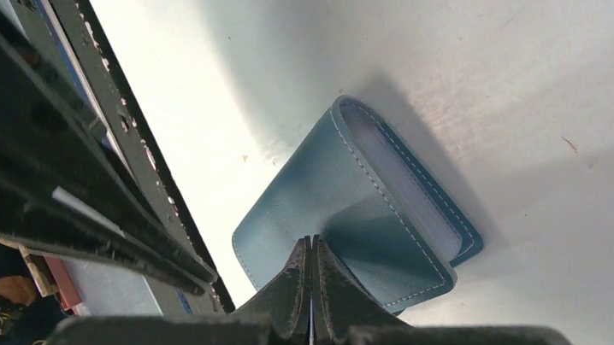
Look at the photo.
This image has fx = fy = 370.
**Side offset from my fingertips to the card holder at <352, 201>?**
Right by 0.6 inches

